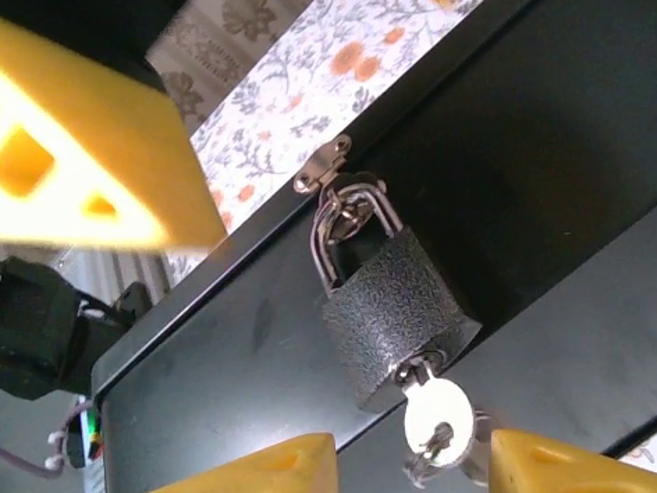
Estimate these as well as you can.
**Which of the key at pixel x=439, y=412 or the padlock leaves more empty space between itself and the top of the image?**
the key

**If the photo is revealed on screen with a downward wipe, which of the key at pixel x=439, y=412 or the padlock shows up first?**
the padlock

